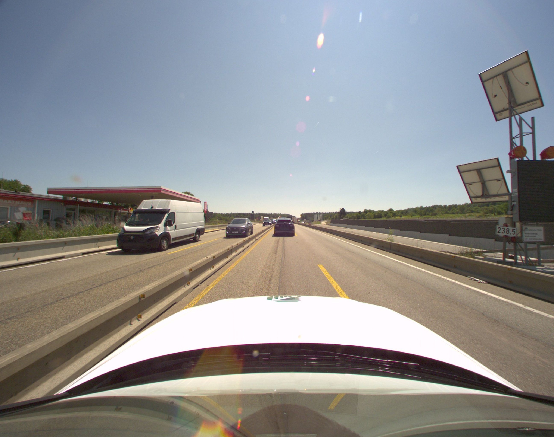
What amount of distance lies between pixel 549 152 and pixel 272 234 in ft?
55.1

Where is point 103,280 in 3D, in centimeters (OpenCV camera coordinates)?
(-453, 160, 531)

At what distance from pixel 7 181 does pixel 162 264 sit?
73.2m

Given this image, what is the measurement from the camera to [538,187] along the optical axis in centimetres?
559

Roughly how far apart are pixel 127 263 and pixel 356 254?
8.83 meters

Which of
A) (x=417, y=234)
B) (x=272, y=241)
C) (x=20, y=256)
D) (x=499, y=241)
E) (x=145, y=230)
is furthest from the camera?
(x=417, y=234)

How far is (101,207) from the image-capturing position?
34.0 m

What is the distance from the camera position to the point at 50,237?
27.4 ft

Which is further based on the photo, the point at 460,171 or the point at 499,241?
the point at 499,241

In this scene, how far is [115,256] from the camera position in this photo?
28.5ft

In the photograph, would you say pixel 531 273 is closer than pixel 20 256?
Yes

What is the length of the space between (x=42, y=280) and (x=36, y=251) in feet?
11.9

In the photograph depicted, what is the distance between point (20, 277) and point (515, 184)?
1368 cm

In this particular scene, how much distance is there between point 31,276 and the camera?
5775 mm

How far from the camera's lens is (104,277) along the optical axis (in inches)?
221

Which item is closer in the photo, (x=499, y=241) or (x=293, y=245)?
(x=293, y=245)

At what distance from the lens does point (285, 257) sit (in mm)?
7980

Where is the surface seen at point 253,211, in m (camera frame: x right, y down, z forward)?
(-9.06, -1.95, 68.82)

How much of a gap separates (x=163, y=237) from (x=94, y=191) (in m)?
25.0

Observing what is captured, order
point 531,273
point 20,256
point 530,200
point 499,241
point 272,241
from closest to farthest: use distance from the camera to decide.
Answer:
point 531,273
point 530,200
point 20,256
point 272,241
point 499,241

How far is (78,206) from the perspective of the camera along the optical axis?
99.0ft

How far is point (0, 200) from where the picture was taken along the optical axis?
21726mm

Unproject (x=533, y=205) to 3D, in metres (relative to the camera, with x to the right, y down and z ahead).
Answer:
(6.78, -0.31, 5.56)
